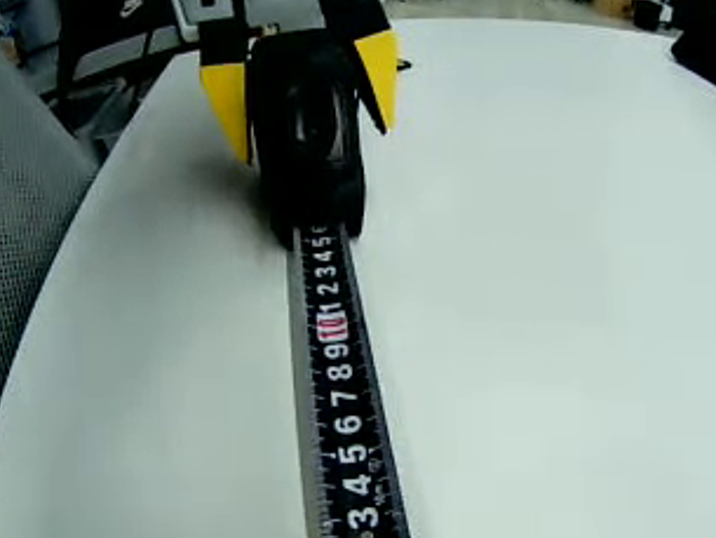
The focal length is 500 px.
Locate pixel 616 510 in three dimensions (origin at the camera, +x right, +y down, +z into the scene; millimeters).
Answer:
(80, 72, 125)

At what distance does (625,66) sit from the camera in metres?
0.430

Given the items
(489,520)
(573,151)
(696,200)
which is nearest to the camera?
(489,520)

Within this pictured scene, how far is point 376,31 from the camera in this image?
0.714 ft

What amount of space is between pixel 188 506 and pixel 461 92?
0.331 m

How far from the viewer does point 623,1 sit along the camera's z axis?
344.8 centimetres

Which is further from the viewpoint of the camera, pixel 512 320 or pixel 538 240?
pixel 538 240

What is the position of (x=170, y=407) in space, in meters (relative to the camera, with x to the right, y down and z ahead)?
(-0.068, 0.048, 0.164)

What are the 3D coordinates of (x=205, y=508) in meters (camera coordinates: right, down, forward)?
(-0.048, 0.072, 0.135)

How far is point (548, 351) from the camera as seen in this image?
173 millimetres

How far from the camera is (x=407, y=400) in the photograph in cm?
16.1

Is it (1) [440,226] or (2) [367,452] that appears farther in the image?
(1) [440,226]

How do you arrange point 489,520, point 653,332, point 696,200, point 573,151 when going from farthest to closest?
1. point 573,151
2. point 696,200
3. point 653,332
4. point 489,520

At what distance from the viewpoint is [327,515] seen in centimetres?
11.8

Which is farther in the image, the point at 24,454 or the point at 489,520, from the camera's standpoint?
the point at 24,454

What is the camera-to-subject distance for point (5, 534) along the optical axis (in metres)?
0.125

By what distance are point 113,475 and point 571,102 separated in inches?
14.88

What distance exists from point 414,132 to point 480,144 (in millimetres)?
42

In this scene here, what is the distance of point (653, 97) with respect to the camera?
370 mm

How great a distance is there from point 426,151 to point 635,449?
0.203 meters

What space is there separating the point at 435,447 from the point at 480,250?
0.100 meters

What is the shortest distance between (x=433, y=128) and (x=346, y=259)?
15.3cm

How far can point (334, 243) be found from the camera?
20.5 centimetres
